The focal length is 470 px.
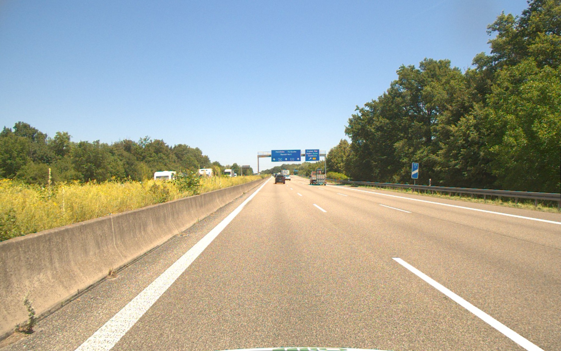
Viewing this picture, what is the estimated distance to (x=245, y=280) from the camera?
22.9 feet

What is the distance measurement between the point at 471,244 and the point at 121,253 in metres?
7.60

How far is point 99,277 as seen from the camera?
6.63 metres

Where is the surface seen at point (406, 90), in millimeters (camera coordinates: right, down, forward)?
(20082, -12939, 77952)

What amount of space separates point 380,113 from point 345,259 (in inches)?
2668

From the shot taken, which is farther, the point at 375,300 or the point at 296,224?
the point at 296,224

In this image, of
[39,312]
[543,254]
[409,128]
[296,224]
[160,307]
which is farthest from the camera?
[409,128]

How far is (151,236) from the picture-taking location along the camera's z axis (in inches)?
394

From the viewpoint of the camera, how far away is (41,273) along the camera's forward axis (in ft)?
17.5

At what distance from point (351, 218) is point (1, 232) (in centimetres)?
1420

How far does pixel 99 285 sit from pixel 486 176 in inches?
1741

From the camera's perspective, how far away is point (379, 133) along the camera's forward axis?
70477 millimetres

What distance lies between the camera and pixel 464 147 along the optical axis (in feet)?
160

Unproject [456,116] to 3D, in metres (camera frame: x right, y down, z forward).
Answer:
(19.66, -6.13, 54.20)

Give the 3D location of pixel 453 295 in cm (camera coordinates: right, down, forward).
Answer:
(217, 151, 609)

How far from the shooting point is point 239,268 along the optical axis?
794 centimetres

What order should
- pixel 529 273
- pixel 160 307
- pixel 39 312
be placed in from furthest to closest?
pixel 529 273 → pixel 160 307 → pixel 39 312

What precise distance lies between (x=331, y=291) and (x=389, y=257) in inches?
119

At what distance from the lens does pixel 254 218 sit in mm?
17589

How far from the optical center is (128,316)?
515 centimetres

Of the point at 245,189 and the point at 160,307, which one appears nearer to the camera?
the point at 160,307

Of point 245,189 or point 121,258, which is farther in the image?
point 245,189

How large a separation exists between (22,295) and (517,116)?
4102cm
